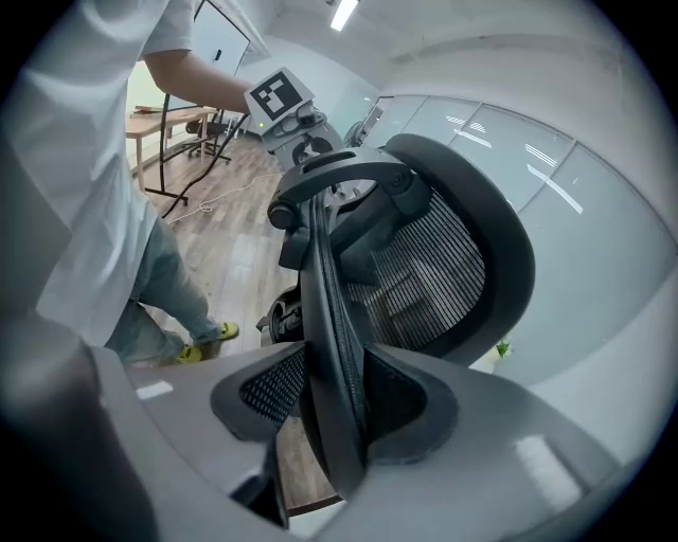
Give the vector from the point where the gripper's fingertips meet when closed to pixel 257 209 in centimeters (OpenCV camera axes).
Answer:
(-89.3, -72.1, 157.8)

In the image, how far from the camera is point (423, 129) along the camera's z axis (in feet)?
5.508

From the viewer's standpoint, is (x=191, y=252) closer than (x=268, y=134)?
No

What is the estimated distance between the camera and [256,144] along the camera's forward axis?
2998 millimetres

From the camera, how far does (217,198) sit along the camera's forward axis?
145.1 centimetres

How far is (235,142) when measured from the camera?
2.576 metres

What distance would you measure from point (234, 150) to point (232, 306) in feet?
9.972

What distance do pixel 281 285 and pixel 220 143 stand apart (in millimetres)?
3237

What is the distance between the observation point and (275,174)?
8.096 feet

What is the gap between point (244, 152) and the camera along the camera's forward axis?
7.993ft

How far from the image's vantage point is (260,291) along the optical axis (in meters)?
1.132

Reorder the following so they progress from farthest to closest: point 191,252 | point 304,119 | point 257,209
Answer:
point 257,209 > point 191,252 > point 304,119

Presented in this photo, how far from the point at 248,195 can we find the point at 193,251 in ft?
3.494

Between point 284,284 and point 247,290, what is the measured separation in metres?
0.297

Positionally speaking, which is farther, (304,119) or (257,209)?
(257,209)

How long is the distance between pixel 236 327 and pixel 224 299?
233 millimetres

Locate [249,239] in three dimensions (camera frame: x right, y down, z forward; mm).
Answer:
(-799, -252, 1366)

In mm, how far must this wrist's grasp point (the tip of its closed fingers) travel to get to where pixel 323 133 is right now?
301

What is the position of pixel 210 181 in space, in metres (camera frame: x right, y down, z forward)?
(-1.547, -1.052, 1.536)

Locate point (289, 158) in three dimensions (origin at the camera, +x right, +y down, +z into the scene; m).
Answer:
(-0.078, -0.182, 0.233)

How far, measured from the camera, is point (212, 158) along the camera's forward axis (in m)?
1.855

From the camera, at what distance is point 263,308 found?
1.069m

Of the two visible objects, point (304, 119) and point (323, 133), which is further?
point (323, 133)

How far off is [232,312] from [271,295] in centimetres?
30.7

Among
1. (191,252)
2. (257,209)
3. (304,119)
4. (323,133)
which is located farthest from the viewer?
(257,209)
